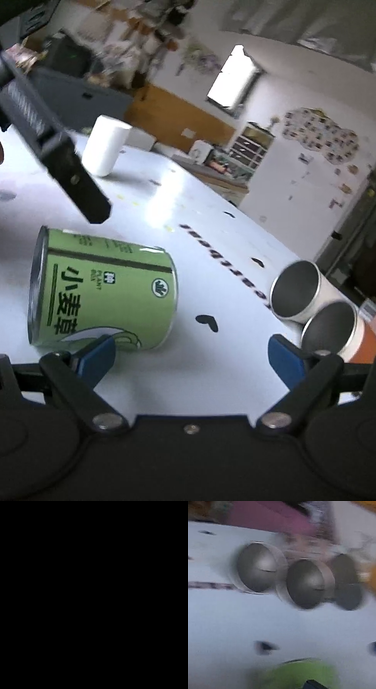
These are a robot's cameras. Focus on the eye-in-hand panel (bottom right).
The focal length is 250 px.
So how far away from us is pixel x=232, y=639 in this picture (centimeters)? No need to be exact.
~27 cm
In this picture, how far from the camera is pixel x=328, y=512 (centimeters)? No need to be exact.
~95 cm
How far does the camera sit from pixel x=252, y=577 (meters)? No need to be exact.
~0.37 m
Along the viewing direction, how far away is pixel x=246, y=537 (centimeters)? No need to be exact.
~60 cm
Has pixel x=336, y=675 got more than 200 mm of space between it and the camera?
Yep
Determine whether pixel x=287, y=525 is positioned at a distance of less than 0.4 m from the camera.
Nope
